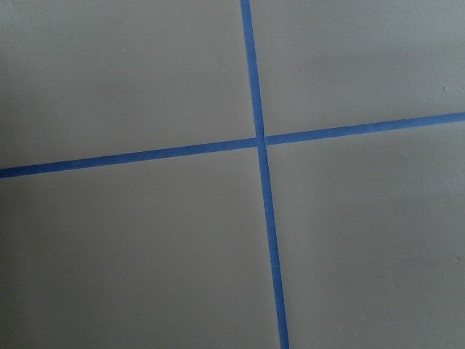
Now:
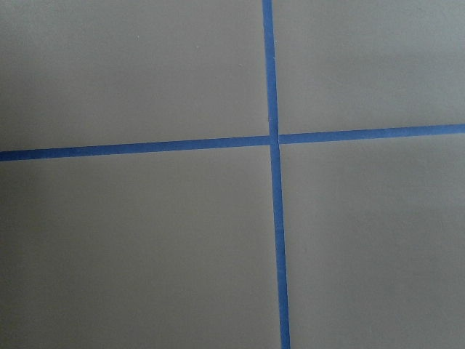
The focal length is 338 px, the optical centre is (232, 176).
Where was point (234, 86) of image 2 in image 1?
[219, 92]
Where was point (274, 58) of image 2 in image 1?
[256, 63]
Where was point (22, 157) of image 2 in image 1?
[20, 173]
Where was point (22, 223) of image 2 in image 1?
[25, 236]
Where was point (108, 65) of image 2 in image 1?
[96, 80]
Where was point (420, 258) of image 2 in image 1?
[407, 245]
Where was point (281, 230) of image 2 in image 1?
[273, 228]
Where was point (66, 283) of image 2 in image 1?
[71, 291]
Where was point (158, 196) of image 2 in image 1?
[153, 203]
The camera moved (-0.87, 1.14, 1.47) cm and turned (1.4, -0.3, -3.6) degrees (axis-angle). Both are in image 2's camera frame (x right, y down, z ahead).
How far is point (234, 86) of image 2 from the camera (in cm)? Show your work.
In image 1: (219, 92)
Lens distortion: small
With the camera's turn undone = (219, 92) rotated by (-1.4, 0.3, 3.6) degrees = (226, 100)
Shift in y = 100 - 86 = 14 px
Pixels from centre = 100 - 176 = -76 px
Depth = (focal length * move down - pixels from centre * move ahead) / shift = (338 * 1.14 - (-76) * 1.47) / 14 = (385.32 - (-111.72)) / 14 = 497.04 / 14 = 35.5 cm
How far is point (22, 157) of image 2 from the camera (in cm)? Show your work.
In image 1: (20, 173)
Lens distortion: small
With the camera's turn undone = (20, 173) rotated by (-1.4, 0.3, 3.6) degrees = (23, 168)
Shift in y = 168 - 157 = 11 px
Pixels from centre = 168 - 176 = -8 px
Depth = (focal length * move down - pixels from centre * move ahead) / shift = (338 * 1.14 - (-8) * 1.47) / 11 = (385.32 - (-11.76)) / 11 = 397.08 / 11 = 36.1 cm
